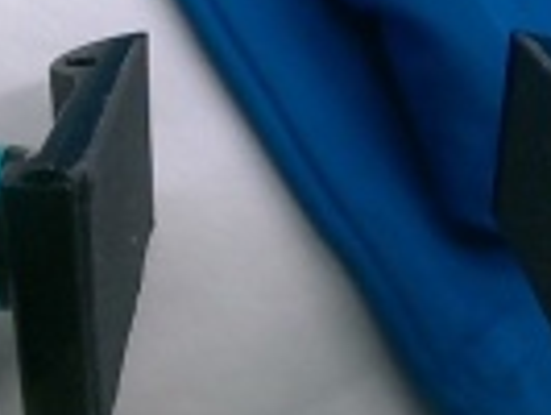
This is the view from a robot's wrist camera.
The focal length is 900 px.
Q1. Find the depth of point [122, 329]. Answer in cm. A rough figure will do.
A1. 8 centimetres.

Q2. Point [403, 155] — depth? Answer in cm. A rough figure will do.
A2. 12 centimetres.

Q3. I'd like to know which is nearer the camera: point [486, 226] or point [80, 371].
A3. Point [80, 371].

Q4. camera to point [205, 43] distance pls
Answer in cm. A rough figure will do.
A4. 12 centimetres.

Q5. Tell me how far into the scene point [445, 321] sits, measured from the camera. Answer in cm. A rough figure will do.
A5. 12 centimetres.

